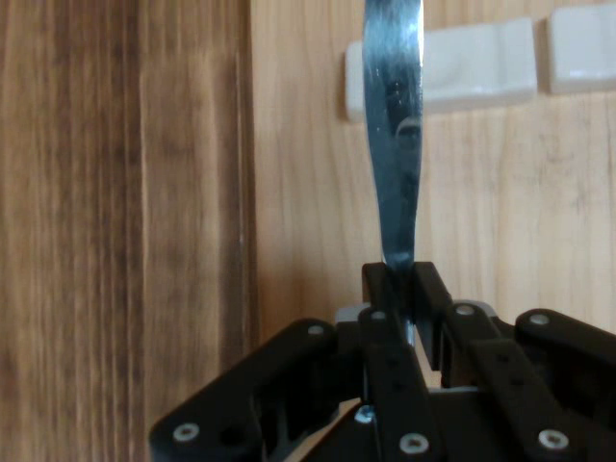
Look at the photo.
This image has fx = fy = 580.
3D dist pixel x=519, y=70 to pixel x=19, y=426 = 30.3 centimetres
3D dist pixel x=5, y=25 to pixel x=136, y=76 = 7.9 centimetres
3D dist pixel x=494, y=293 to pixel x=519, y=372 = 21.9 centimetres
